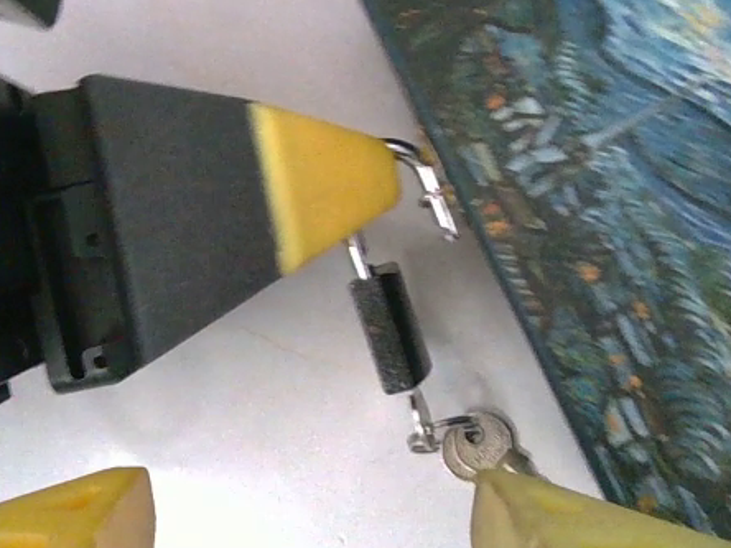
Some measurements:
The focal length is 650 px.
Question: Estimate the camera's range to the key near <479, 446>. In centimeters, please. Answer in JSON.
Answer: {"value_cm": 18.4}

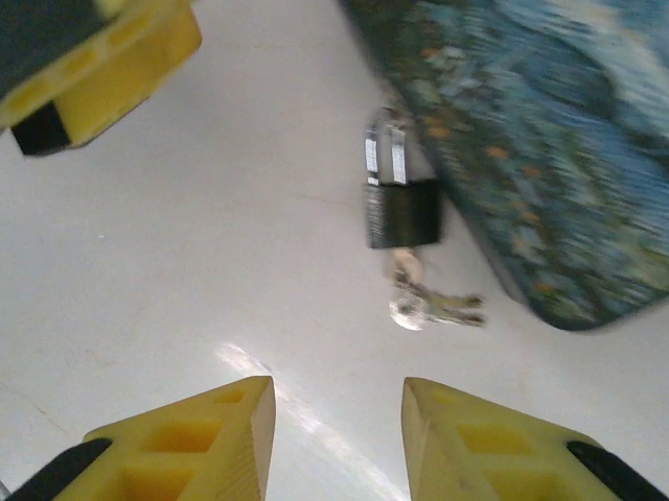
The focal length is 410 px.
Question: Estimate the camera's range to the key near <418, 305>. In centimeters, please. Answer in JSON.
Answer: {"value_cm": 18.7}

